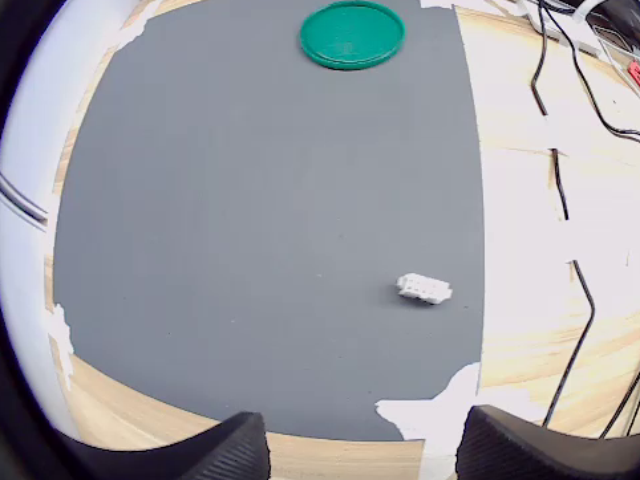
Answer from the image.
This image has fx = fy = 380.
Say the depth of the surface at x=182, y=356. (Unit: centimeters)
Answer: About 22.6 cm
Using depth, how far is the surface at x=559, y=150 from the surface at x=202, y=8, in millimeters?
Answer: About 376 mm
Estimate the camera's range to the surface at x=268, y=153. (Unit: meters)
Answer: About 0.249 m
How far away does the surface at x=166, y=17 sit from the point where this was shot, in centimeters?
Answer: About 30.6 cm
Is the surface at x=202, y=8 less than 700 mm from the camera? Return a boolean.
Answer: True
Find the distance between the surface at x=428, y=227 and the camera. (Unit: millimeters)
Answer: About 228 mm
